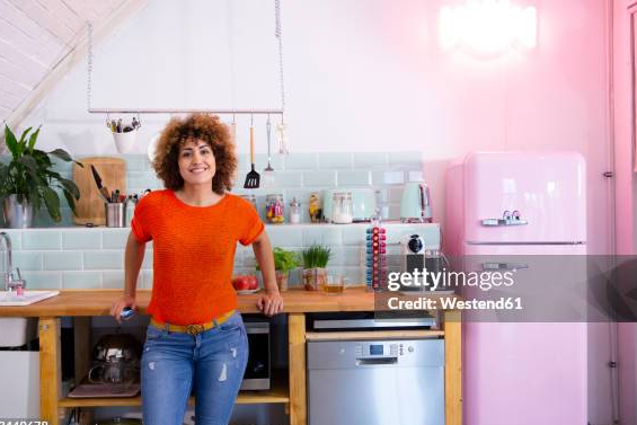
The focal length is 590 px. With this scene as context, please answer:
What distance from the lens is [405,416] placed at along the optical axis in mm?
2554

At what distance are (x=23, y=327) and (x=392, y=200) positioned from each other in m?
1.94

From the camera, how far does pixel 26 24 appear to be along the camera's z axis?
2.70m

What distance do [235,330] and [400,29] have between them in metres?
2.02

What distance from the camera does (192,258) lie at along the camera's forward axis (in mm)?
2083

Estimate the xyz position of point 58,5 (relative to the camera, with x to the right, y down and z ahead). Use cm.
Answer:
(-124, -99, 278)

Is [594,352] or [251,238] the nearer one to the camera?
[251,238]

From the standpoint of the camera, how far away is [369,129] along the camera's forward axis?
330 centimetres

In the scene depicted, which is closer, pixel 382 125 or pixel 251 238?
pixel 251 238

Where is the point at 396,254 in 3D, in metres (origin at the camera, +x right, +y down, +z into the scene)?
(0.41, 0.22, 3.08)

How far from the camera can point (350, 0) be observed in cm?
330

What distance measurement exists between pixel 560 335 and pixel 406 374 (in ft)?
2.50

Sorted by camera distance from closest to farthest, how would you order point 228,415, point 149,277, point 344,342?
point 228,415, point 344,342, point 149,277

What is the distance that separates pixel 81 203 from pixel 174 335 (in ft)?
4.64

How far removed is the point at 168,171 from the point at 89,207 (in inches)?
46.6

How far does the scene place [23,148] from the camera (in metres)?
2.98

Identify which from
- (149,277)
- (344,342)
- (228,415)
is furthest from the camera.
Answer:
(149,277)

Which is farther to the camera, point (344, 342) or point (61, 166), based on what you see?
point (61, 166)

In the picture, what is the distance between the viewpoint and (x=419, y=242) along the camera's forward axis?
9.26 ft

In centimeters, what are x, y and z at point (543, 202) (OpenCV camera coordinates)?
(104, -5, 271)

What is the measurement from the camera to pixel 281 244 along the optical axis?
10.2 ft

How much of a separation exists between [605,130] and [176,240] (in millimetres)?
2537

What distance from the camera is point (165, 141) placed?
86.7 inches
